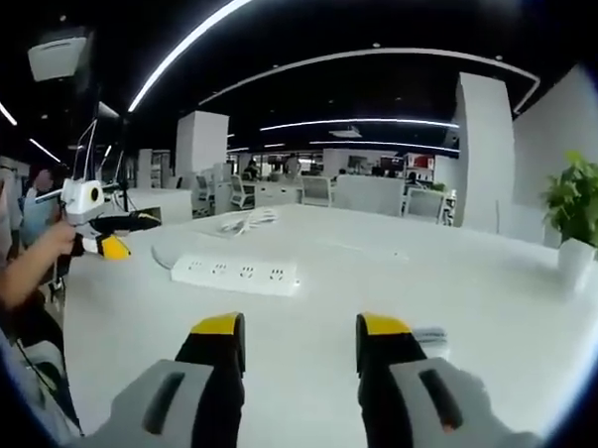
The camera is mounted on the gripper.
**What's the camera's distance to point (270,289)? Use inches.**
That's 11.5 in.

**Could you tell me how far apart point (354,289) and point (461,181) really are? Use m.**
The distance is about 2.776 m.

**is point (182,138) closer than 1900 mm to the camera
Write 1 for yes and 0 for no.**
0

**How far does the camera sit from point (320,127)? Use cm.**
Roughly 453.7 cm from the viewpoint.

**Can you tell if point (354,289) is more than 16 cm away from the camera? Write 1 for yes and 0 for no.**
1

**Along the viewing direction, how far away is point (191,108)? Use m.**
It's 3.952 m away.

